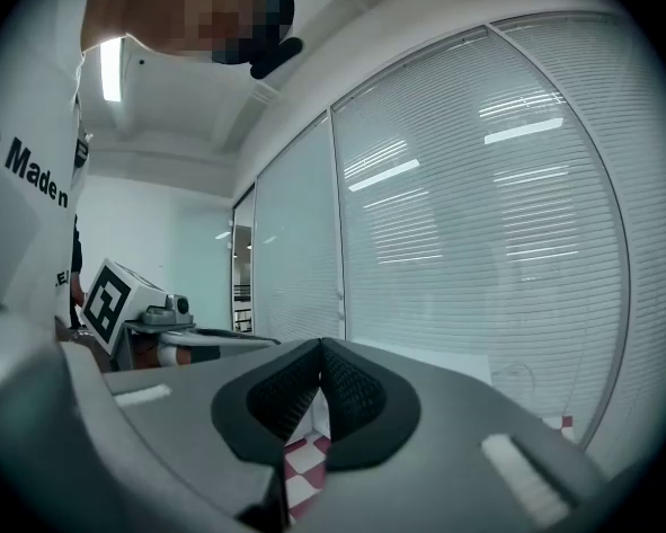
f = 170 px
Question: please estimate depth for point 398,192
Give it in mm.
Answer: 659 millimetres.

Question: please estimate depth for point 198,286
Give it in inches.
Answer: 82.7 inches.

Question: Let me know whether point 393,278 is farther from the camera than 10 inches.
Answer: Yes.

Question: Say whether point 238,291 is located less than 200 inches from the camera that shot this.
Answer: Yes.

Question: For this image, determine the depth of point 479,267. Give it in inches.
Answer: 18.3 inches.

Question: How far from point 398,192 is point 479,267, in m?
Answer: 0.426 metres.

